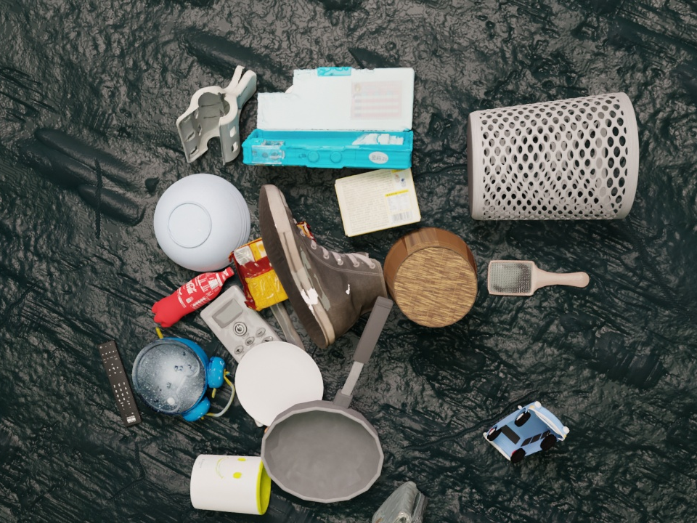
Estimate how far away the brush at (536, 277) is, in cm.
93.5
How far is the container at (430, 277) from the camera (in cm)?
88.7
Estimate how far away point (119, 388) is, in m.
1.064
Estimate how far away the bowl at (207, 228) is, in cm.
98.7
